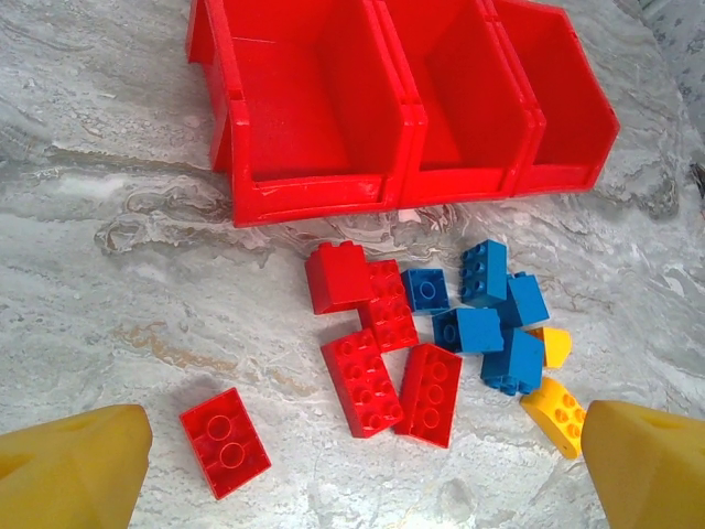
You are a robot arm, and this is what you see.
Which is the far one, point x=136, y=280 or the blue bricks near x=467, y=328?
The blue bricks near x=467, y=328

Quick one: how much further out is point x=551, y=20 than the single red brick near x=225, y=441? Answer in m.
Around 0.197 meters

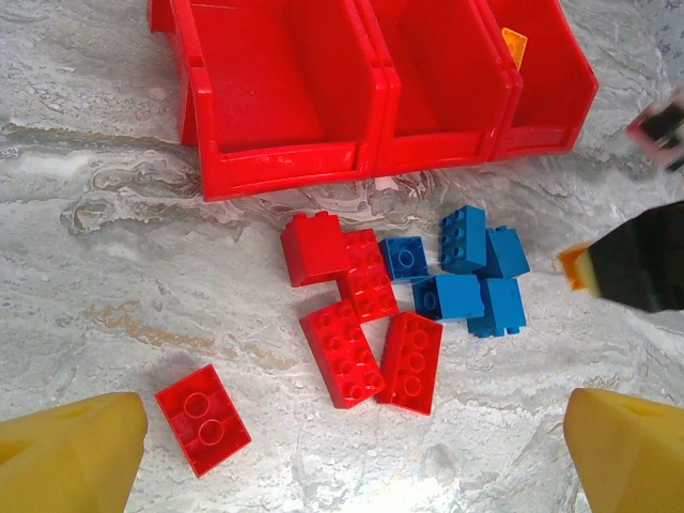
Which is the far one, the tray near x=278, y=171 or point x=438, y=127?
Point x=438, y=127

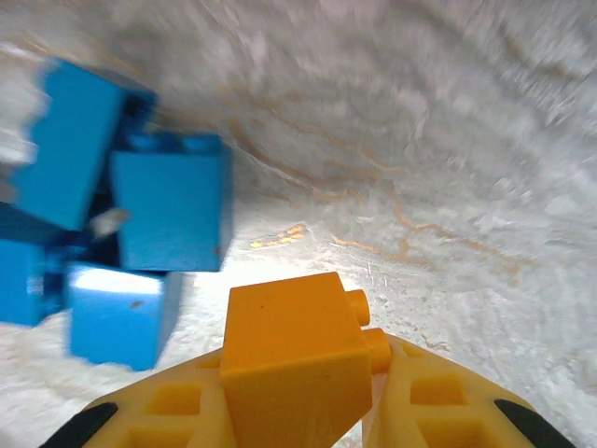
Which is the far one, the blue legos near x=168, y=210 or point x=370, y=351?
The blue legos near x=168, y=210

